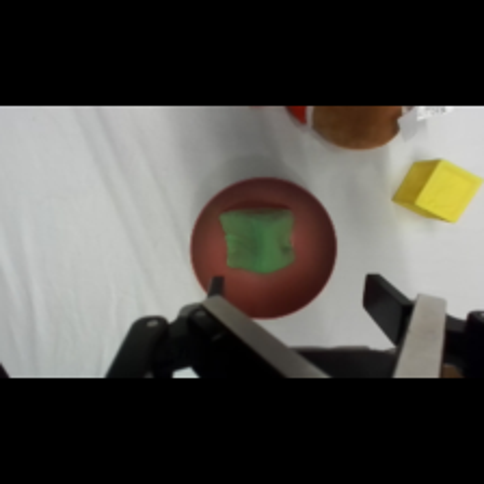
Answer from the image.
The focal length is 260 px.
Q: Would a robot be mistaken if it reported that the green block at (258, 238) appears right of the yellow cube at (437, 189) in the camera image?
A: yes
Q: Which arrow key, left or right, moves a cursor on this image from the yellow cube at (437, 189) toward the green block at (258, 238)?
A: left
